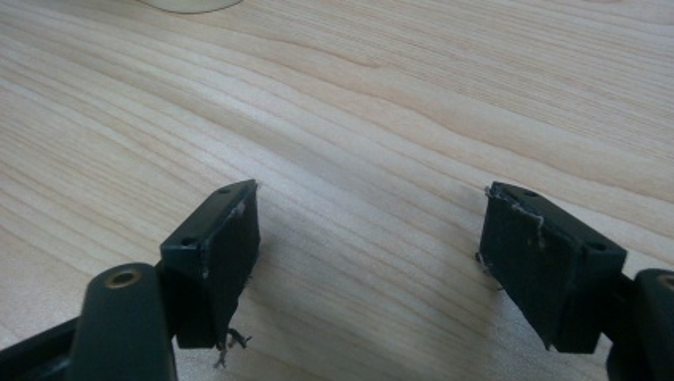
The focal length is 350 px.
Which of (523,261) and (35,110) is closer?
(523,261)

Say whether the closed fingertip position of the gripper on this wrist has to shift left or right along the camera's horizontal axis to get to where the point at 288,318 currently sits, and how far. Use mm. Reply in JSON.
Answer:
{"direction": "left", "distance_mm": 22}

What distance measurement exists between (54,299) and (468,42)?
0.176 m

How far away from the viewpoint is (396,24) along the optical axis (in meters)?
0.156

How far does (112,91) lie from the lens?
0.137m

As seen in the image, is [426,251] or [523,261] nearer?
[523,261]

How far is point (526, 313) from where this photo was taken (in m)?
0.073

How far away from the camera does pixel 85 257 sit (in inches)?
4.07

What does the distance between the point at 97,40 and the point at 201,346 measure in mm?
152

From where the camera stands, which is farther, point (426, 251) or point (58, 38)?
point (58, 38)

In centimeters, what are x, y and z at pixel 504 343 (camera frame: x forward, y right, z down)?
(9.2, 4.5, 4.1)

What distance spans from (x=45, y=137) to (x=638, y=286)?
0.175m

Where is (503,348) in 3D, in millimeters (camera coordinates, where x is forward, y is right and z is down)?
(91, 44, 42)

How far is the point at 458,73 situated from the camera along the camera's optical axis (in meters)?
0.141

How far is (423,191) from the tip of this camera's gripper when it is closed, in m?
0.021

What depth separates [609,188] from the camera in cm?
11.5

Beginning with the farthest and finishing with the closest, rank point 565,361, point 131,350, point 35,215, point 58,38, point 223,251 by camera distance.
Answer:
point 58,38 > point 35,215 > point 565,361 > point 223,251 > point 131,350

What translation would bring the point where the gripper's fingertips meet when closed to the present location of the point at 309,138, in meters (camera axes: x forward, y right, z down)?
(0.012, -0.019, -0.025)

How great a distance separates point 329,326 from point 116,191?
0.272 feet

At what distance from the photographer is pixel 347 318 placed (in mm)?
95

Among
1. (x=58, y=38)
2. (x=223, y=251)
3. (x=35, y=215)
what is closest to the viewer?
(x=223, y=251)

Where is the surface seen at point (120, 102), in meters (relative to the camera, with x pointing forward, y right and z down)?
(0.134, -0.084, -0.034)

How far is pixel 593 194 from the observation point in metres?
0.114

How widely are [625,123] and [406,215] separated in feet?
0.310

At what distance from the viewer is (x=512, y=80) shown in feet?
0.457

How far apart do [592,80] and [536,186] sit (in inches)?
2.45

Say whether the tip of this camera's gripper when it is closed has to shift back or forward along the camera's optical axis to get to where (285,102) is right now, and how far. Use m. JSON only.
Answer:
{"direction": "forward", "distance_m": 0.021}
